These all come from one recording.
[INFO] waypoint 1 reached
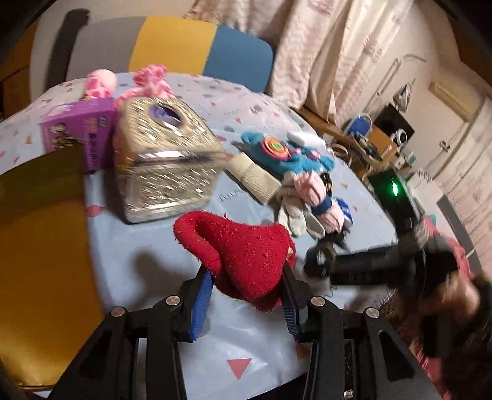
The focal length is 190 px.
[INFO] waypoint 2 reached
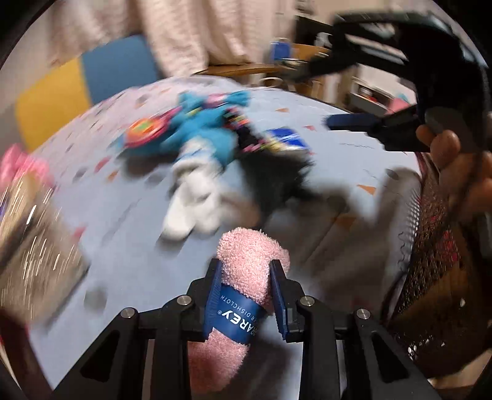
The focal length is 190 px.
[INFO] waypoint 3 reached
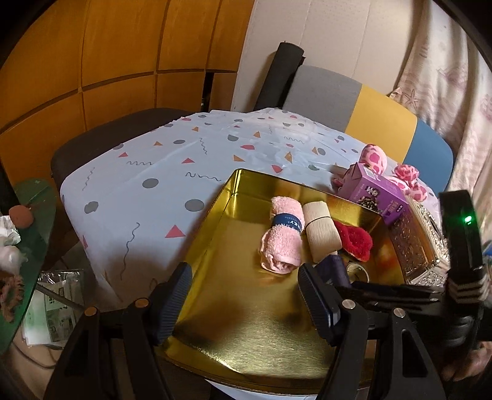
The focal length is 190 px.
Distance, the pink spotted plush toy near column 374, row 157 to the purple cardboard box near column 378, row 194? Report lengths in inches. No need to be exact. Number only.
5
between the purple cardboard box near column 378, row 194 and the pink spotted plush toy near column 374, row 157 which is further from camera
pink spotted plush toy
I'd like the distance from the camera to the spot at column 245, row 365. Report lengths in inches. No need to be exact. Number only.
6
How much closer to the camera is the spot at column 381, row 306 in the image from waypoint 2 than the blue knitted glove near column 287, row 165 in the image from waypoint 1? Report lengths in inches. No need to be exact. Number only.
10
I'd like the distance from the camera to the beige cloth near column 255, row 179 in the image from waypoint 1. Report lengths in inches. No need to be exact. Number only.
12
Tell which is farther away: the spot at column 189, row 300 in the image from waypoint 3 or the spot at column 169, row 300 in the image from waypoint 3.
spot at column 189, row 300 in the image from waypoint 3
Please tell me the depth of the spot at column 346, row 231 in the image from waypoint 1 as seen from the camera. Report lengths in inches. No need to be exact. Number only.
14
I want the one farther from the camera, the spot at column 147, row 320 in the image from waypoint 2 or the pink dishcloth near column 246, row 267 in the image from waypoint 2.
pink dishcloth near column 246, row 267 in the image from waypoint 2
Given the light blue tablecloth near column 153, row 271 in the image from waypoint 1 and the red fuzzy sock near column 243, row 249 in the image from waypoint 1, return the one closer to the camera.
red fuzzy sock
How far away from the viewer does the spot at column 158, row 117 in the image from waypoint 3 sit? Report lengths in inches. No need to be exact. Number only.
22
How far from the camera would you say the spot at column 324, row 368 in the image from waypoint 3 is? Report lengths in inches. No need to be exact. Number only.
6
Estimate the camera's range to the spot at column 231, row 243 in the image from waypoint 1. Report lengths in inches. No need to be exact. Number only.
4
